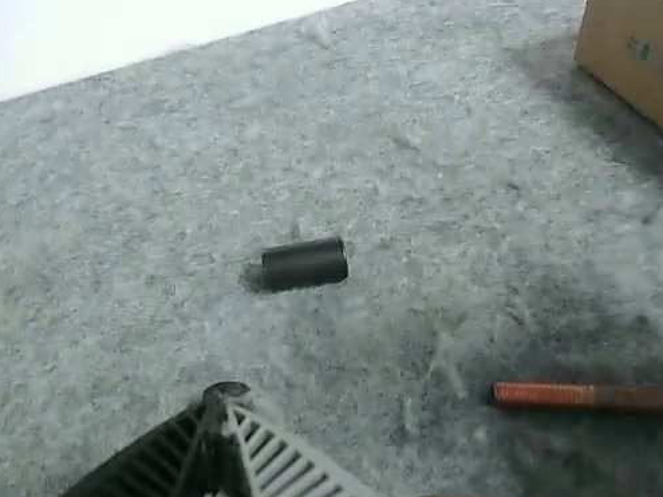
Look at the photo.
teleop here, will the loose sleeve located at column 304, row 261 fit between the pads at 0.8 cm open? Answer yes or no.
No.
Which one is more in the foreground, the bare bolts located at column 585, row 394 or the loose sleeve located at column 304, row 261?
The bare bolts.
Okay, and how long is the loose sleeve located at column 304, row 261 (cm)?
About 3.5 cm.
